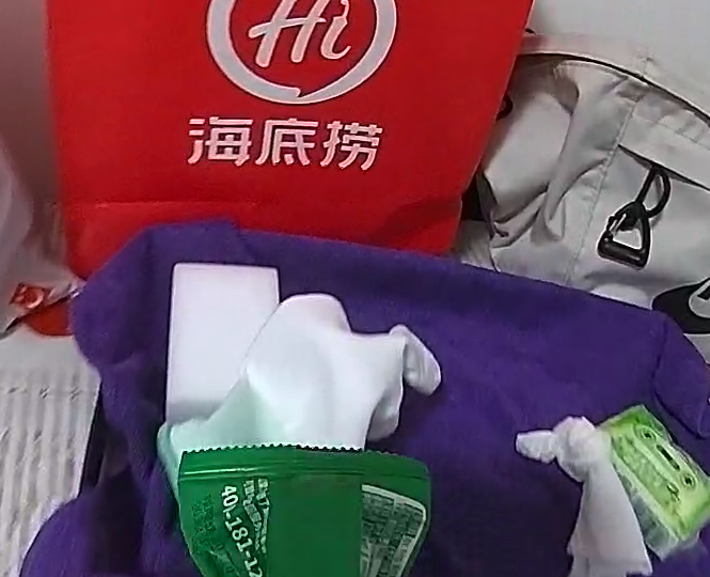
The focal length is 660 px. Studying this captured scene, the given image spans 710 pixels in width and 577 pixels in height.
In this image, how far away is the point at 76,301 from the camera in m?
0.278

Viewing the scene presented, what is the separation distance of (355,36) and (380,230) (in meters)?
0.120

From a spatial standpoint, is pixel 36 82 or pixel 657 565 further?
pixel 36 82

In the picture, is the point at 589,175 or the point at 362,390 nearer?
the point at 362,390

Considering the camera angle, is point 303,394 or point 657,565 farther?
point 657,565

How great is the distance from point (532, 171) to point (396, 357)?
197 millimetres

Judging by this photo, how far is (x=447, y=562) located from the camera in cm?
25.9

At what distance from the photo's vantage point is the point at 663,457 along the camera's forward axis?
305mm

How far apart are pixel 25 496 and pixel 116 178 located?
0.165 m

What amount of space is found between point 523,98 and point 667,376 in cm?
19.0

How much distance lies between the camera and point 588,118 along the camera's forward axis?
0.356m

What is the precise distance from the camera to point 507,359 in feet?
1.213

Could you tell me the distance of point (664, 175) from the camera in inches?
14.24

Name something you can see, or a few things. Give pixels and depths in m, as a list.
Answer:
- red paper bag (301,21): 0.289 m
- crumpled tissue (595,513): 0.278 m
- green foil packet (301,567): 0.107 m
- purple cloth (525,525): 0.284 m
- white block (223,320): 0.290 m

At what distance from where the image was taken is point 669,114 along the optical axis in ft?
1.144

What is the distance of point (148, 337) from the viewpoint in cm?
29.0

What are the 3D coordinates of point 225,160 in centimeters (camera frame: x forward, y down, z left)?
(32.9, -6.7, 6.3)

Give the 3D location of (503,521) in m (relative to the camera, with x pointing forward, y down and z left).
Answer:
(0.282, 0.104, -0.070)
